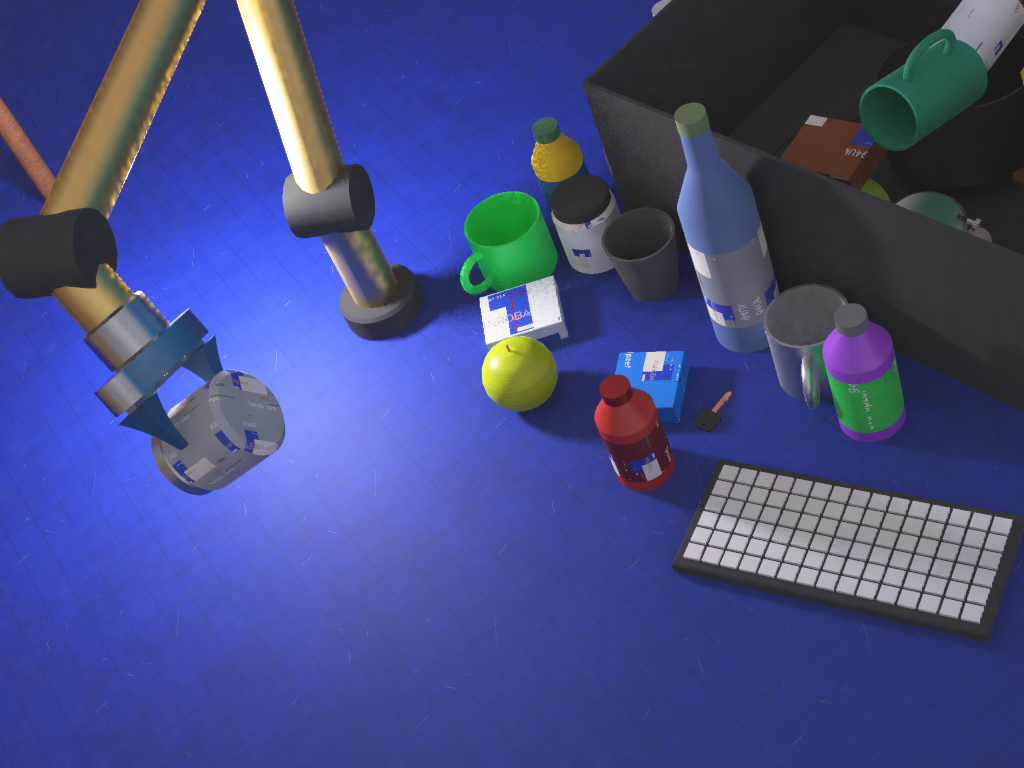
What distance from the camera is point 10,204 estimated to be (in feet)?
7.591

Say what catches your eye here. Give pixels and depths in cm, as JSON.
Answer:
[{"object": "mug", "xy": [515, 256], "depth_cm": 185.4}, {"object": "box", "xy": [524, 313], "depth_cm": 183.3}]

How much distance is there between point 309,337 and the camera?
6.407ft

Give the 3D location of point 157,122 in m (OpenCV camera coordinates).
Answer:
(-0.501, -0.369, 2.336)

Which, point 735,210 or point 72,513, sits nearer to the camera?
point 735,210

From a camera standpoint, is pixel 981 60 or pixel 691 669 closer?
pixel 691 669

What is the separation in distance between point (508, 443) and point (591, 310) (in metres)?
0.194

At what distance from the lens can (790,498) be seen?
5.181ft

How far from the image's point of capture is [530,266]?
73.68 inches

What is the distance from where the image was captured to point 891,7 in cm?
194.5

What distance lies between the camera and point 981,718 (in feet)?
4.584

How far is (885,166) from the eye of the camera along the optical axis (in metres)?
1.847

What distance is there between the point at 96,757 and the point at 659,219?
81.3 centimetres

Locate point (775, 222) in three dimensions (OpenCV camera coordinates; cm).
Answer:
(26.6, -16.3, 166.8)

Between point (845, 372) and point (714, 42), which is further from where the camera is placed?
point (714, 42)

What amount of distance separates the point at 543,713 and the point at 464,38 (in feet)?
3.480

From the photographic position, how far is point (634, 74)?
1797mm

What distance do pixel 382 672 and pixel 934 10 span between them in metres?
0.978
